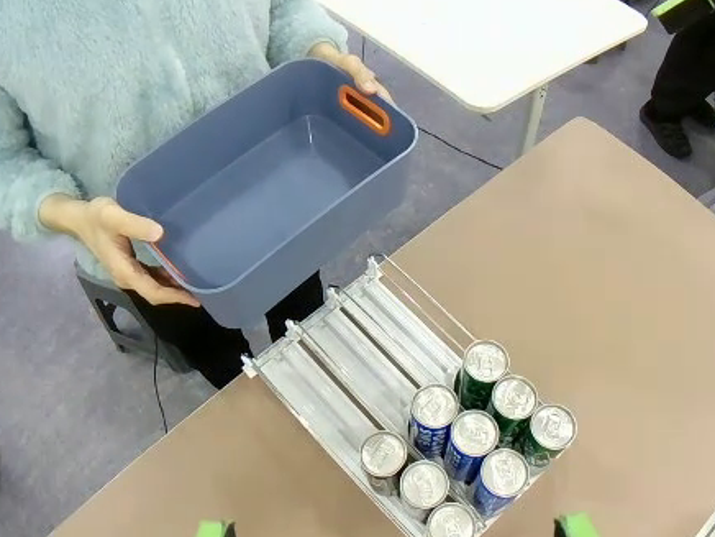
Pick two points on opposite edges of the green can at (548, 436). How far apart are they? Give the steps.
Actual size ≈ 4.8 cm
Opposite edges: (531, 419), (562, 451)
Size in the image = √((562 - 531)² + (451 - 419)²) = 45 px
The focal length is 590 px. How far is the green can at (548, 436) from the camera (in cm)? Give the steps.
Depth = focal length · actual size / size in the image = 590 · 4.8 / 45 = 62.9 cm
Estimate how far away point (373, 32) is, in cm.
112.5
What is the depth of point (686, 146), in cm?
212.9
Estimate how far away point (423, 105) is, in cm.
224.9
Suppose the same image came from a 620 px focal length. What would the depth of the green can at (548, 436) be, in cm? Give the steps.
Depth = focal length · actual size / size in the image = 620 · 4.8 / 45 = 66.1 cm
